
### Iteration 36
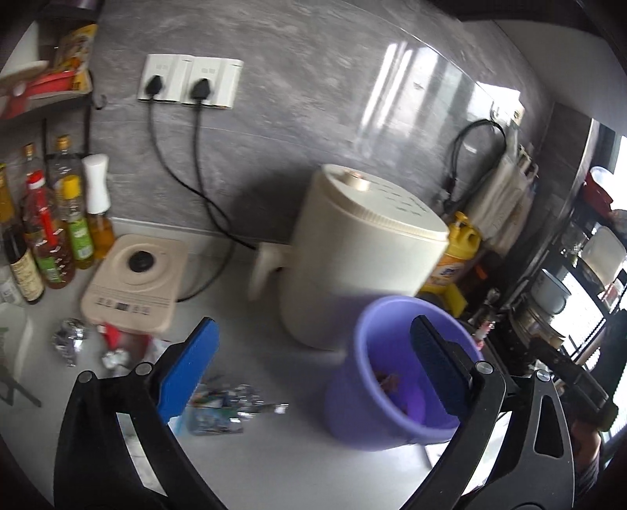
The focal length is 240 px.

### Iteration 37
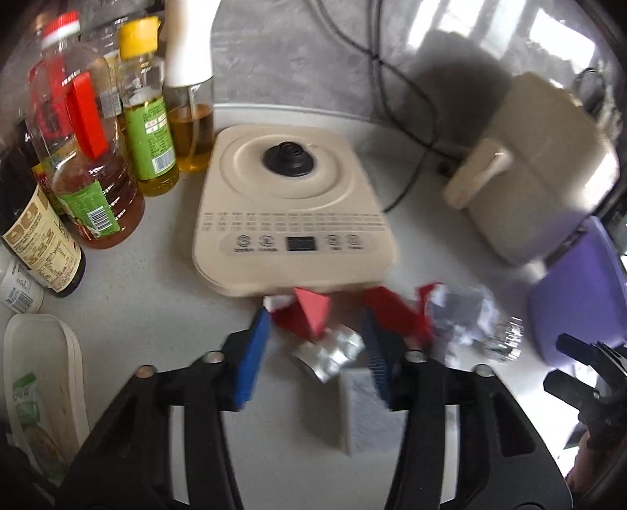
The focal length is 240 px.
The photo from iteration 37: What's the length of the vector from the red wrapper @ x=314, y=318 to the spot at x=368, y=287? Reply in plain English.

Measured in 3D, the distance from the red wrapper @ x=314, y=318 to the spot at x=368, y=287 is 5.4 cm.

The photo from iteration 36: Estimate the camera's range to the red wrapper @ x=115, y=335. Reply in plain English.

The camera sees the red wrapper @ x=115, y=335 at a depth of 24.3 cm.

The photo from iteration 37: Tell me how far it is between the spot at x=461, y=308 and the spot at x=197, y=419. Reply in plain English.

The vector from the spot at x=461, y=308 to the spot at x=197, y=419 has a length of 17.4 cm.

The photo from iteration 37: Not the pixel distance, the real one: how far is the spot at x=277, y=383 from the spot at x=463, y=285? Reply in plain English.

Straight-line distance, the spot at x=277, y=383 to the spot at x=463, y=285: 22.2 cm.

